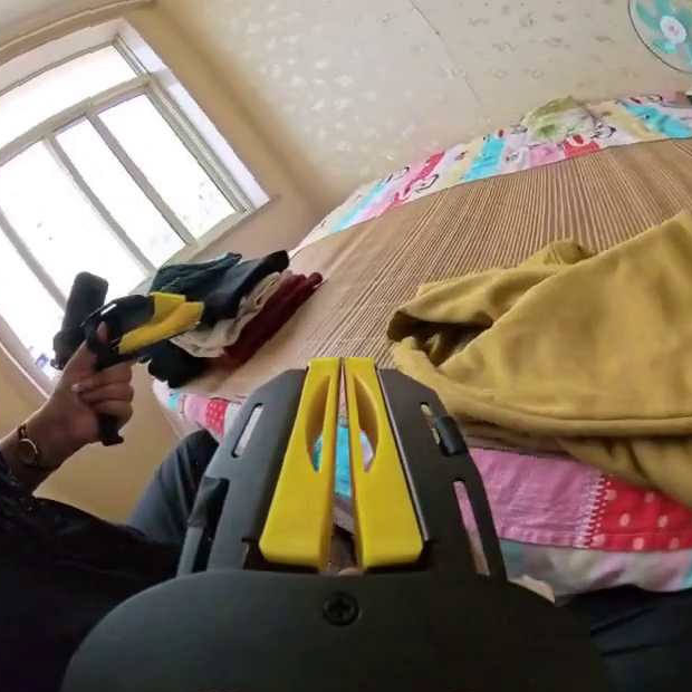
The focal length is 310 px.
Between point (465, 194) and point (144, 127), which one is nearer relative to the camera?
point (465, 194)

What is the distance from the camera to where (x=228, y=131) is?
1.938m

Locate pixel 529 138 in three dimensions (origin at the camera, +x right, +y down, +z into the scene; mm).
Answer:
(764, -878, 1030)

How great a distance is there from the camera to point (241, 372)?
2.571 ft

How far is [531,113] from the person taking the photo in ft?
3.567

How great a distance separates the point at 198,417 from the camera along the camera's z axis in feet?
2.599

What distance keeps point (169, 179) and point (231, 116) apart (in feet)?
2.218

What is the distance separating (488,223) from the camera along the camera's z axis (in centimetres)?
64.4

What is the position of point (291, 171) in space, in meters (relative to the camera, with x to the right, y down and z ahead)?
(-0.413, -1.361, 2.225)

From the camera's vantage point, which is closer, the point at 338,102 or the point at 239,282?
the point at 239,282

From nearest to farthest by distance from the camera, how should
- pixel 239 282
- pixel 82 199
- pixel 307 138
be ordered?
pixel 239 282 → pixel 82 199 → pixel 307 138

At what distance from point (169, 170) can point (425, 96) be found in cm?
173.6

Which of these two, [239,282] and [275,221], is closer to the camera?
[239,282]

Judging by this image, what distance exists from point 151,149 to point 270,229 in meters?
1.071

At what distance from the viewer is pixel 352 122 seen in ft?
5.658

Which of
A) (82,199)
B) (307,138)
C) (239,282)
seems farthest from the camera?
(307,138)

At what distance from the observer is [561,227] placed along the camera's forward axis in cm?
47.9

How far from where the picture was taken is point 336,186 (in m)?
2.159

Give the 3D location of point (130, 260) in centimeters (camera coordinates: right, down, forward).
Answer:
(-137.9, -57.1, 170.1)

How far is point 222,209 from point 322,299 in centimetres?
183.4

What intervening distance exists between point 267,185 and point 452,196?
171.1 centimetres

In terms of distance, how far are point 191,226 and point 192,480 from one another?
6.506 ft

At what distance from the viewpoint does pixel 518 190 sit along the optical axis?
69.9 centimetres
